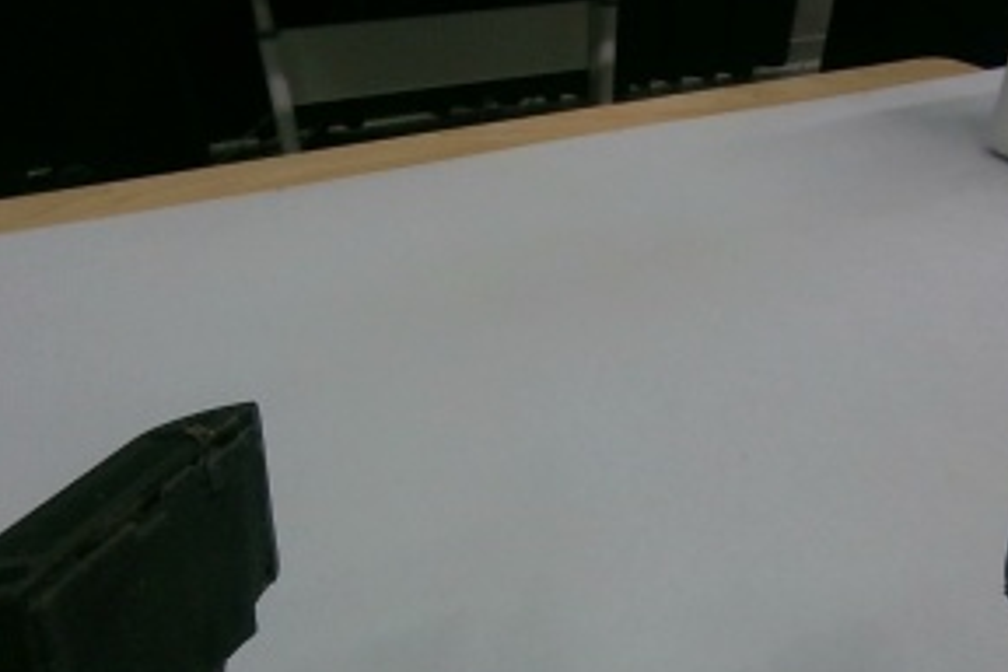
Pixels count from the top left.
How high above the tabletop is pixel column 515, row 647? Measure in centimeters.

Its height is 0.0 centimeters.

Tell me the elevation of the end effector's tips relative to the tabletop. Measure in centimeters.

The tips are 8.4 centimeters up.

